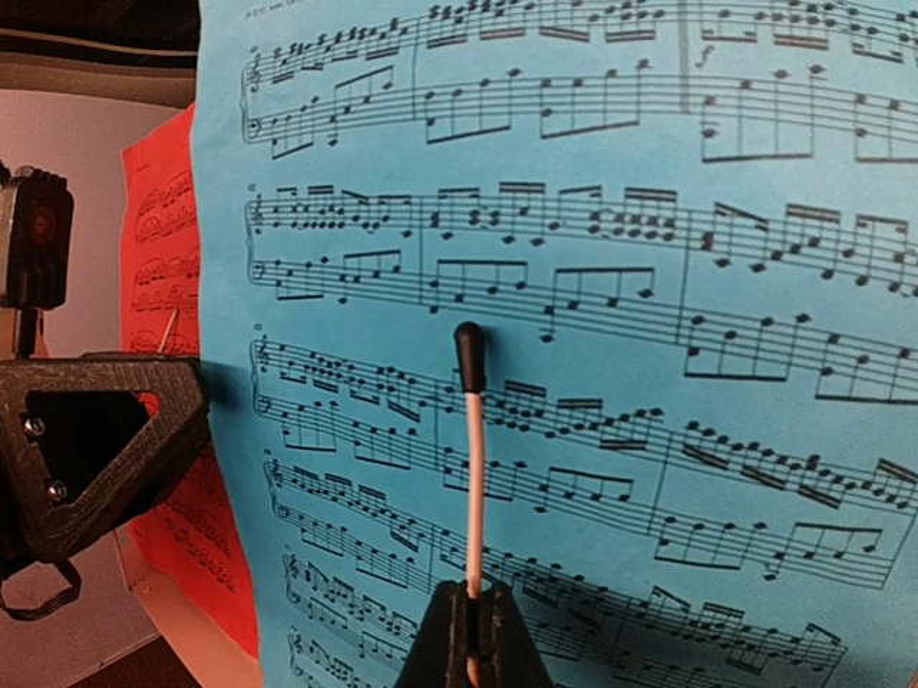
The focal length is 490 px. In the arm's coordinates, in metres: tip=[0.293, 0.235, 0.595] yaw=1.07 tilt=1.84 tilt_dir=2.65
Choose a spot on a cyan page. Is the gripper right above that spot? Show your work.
Cyan page: pixel (646, 287)
Where the gripper would land: (474, 601)
Gap right in the picture ≈ 0.029 m
Gap up in the picture ≈ -0.001 m
Picture right, in the arm's axes = (cos(yaw), sin(yaw)) = (cos(1.07), sin(1.07)) = (0.480, 0.877)
Picture up, in the arm's axes = (-sin(yaw), cos(yaw)) = (-0.877, 0.480)
Move = gap right * picture right + gap up * picture up = 0.029 * (0.480, 0.877) + (-0.001) * (-0.877, 0.480) = (0.015, 0.025) m
Target = tip + move = (0.293, 0.235) + (0.015, 0.025) = (0.308, 0.260) m
Length of the move = sqrt(0.015^2 + 0.025^2) = 0.029 m
Lined up (within 0.02 m)? 0.029 >= 0.02, so no
